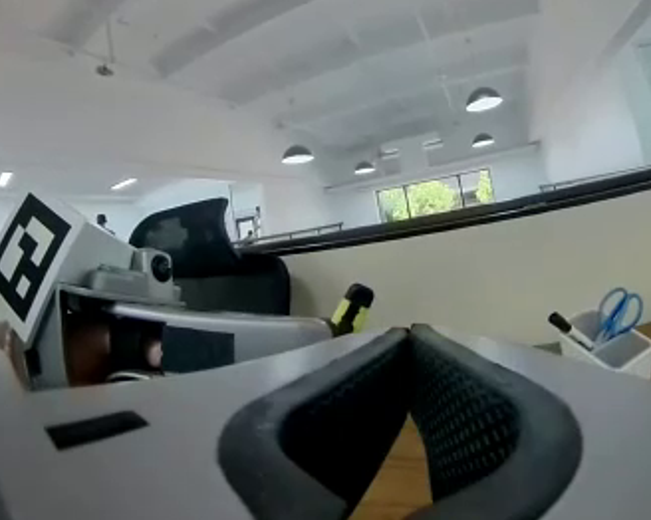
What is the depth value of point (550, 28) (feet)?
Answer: 7.5 feet
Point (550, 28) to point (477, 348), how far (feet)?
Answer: 14.9 feet
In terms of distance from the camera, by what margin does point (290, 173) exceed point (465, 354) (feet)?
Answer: 18.9 feet
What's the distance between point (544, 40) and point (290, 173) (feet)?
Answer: 16.6 feet
